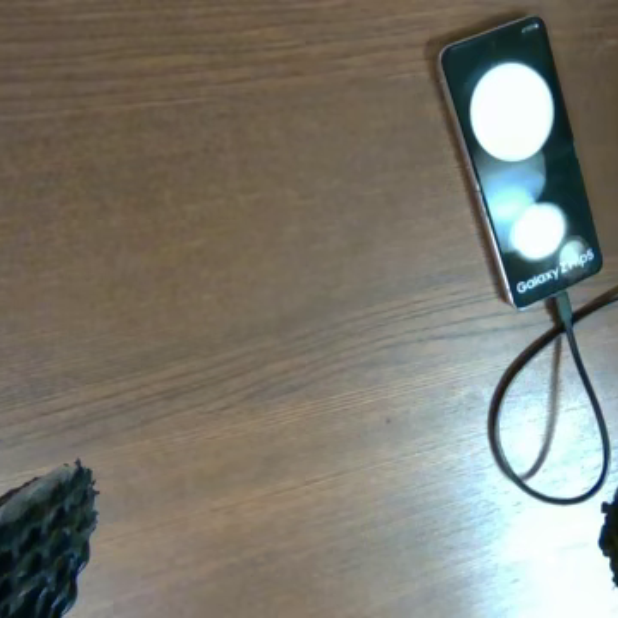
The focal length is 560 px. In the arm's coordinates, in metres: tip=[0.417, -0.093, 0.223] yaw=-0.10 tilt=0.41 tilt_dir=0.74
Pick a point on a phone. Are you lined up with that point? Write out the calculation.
Phone: pixel (500, 76)
Going straight down, the gripper lands at: (246, 306)
Offset right in the picture ≈ 0.145 m
Offset up in the picture ≈ 0.133 m
Picture right, in the arm's axes = (cos(yaw), sin(yaw)) = (cos(-0.10), sin(-0.10)) = (0.995, -0.100)
Picture up, in the arm's axes = (-sin(yaw), cos(yaw)) = (0.100, 0.995)
Move = offset right · picture right + offset up · picture up = 0.145 · (0.995, -0.100) + 0.133 · (0.100, 0.995) = (0.158, 0.118) m
Goal = tip + move = (0.417, -0.093) + (0.158, 0.118) = (0.575, 0.025) m
Distance to move = √(0.158² + 0.118²) = 0.197 m
Lined up (within 0.02 m)? 0.197 ≥ 0.02, so no
